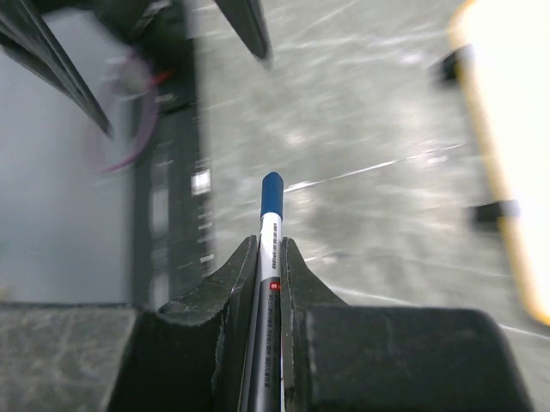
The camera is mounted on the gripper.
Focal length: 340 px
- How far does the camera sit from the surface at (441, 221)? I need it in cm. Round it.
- 31 cm
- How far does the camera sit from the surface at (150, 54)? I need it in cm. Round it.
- 45 cm
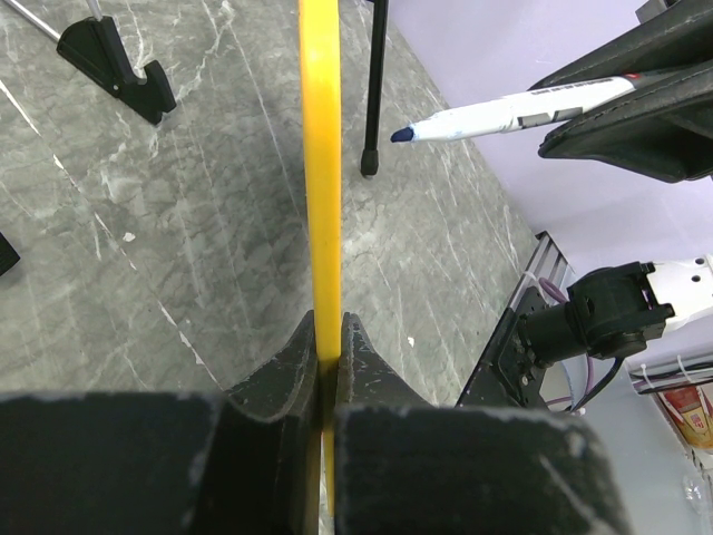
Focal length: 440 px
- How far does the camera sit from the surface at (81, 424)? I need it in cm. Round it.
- 3 cm
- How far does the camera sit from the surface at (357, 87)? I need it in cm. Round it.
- 52 cm
